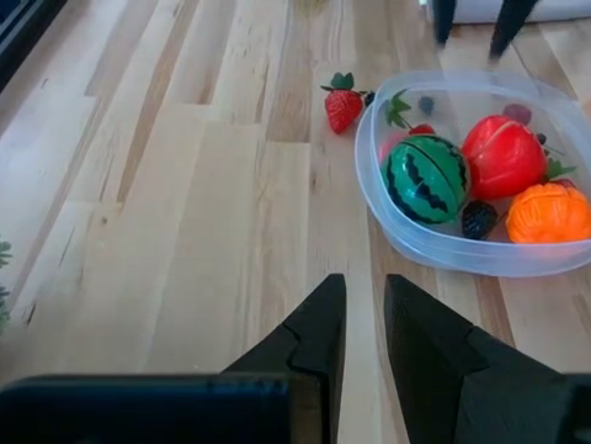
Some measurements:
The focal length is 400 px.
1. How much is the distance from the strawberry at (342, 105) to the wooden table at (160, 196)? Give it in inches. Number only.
6.3
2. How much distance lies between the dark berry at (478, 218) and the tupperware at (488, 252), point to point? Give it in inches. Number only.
1.1
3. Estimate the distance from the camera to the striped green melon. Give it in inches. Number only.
9.4
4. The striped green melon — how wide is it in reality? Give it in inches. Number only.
2.0
